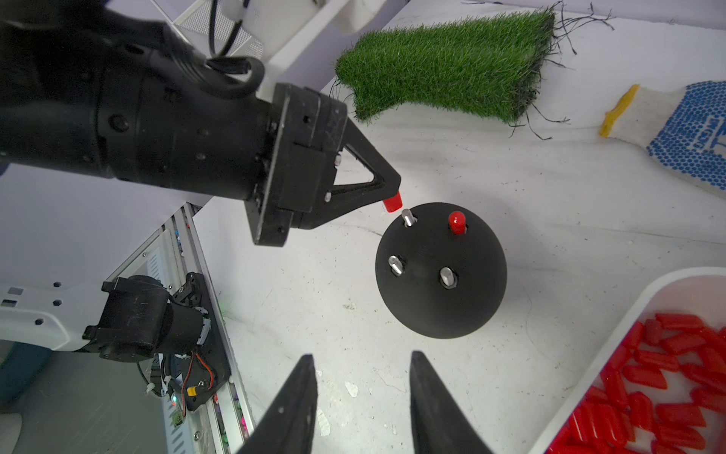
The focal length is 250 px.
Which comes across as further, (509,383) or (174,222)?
(174,222)

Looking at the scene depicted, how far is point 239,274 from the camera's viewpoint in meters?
0.434

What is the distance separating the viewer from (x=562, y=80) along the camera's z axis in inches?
13.76

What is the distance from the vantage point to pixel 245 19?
117 mm

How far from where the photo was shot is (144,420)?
1.251 ft

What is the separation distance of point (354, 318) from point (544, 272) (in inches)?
8.50

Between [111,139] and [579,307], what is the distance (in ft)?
1.151

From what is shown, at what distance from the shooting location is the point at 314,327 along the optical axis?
338 millimetres

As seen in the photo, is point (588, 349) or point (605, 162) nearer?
point (588, 349)

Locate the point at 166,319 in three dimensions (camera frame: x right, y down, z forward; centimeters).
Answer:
(-26.7, 12.7, 35.3)

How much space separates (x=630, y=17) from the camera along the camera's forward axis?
361mm

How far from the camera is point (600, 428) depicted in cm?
19.4

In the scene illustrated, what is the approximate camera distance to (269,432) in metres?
0.061

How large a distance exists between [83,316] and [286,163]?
1.113 ft

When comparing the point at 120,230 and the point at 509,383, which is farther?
the point at 120,230

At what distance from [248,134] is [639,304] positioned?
0.270m

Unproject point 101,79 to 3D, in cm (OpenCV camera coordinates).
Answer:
(-8.9, -4.6, 8.8)

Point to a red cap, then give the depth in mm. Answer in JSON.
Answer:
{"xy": [456, 222], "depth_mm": 191}
